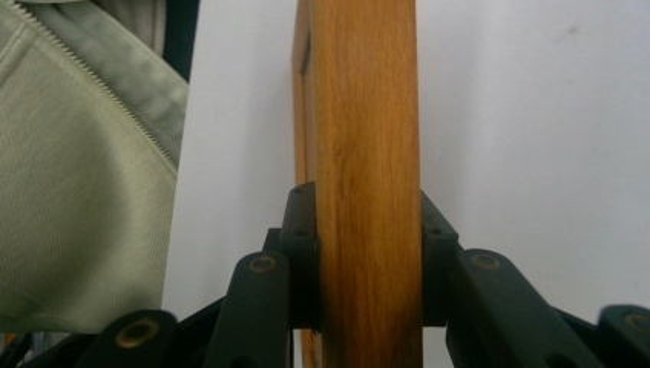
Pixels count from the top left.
**Camera-to-point at [322, 89] range (centimeters)? Tell me briefly.**
I'd estimate 7.1 cm.

**Kindly provide the distance between the point at [641, 230] and the point at [546, 129]. Answer in centimeters. Tell me briefly.**
Roughly 6.9 cm.

**Depth estimate for the point at [262, 272], please. Answer in centimeters. Tell me briefly.**
Approximately 6.8 cm.

